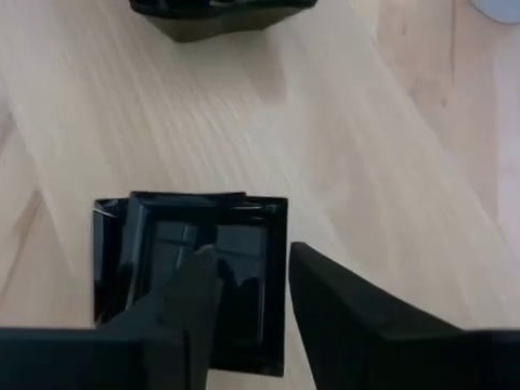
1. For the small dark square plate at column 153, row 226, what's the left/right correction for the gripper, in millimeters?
left: 32 millimeters
